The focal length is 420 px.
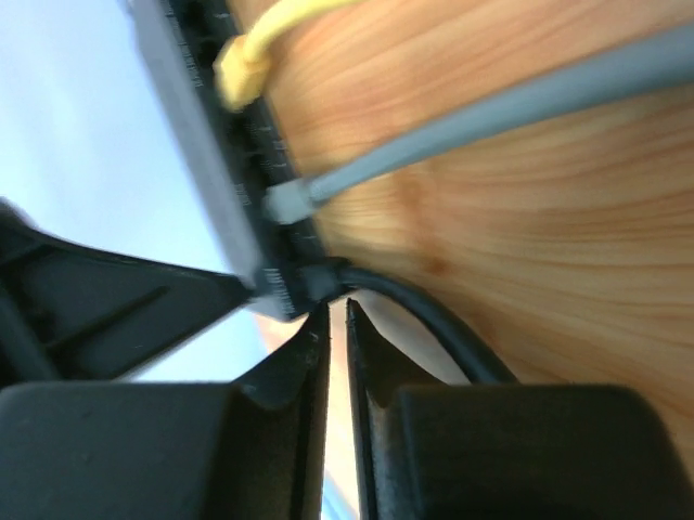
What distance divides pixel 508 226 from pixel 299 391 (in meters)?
0.048

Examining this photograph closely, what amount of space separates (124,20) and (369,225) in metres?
0.374

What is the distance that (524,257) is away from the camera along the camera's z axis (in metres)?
0.076

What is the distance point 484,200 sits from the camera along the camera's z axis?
80 millimetres

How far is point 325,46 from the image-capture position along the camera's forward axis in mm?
108

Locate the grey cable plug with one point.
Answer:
(283, 200)

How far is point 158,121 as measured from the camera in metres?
0.395

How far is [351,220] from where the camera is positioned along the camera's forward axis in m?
0.135

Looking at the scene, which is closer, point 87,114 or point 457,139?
point 457,139

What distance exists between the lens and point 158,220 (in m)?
0.411

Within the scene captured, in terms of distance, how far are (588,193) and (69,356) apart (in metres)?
0.179

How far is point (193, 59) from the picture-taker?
0.148 m

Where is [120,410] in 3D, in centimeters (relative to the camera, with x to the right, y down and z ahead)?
(-1.8, 1.2, 3.3)

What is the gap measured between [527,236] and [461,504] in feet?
0.179

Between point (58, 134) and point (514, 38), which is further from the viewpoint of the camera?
point (58, 134)

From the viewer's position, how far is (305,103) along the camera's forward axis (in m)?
0.133

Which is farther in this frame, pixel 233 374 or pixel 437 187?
pixel 233 374

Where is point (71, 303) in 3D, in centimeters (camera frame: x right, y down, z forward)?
(-10.8, 1.8, 16.5)

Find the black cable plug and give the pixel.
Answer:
(309,284)
